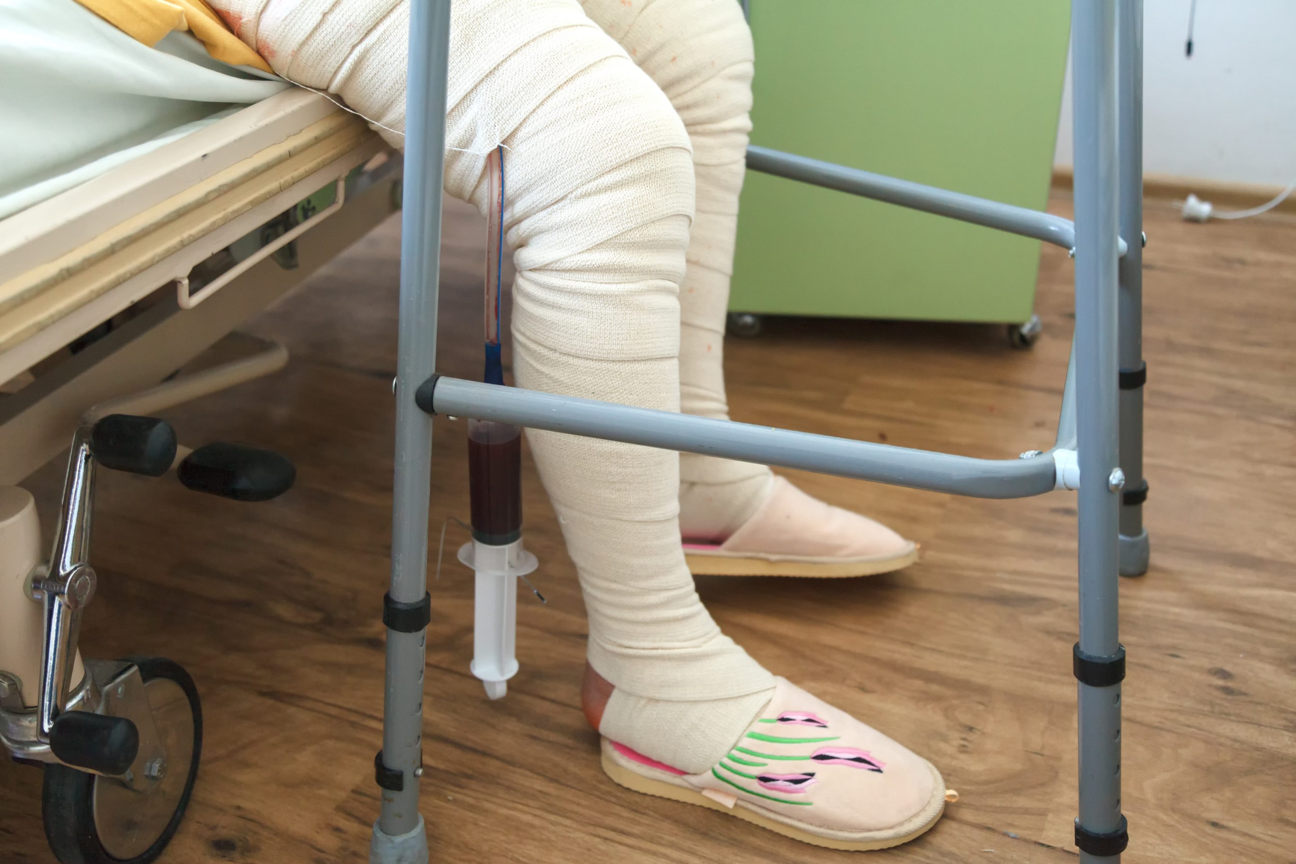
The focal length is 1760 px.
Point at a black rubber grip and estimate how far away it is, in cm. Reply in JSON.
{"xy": [237, 472], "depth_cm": 113.3}
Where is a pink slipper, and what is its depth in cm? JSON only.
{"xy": [805, 776], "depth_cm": 124.5}
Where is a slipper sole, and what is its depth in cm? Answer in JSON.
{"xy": [791, 565], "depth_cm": 148.9}
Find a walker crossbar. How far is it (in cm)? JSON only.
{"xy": [743, 438], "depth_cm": 104.5}
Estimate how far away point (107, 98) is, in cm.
109.9
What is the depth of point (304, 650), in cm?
143.3
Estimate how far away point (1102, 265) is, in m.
0.999
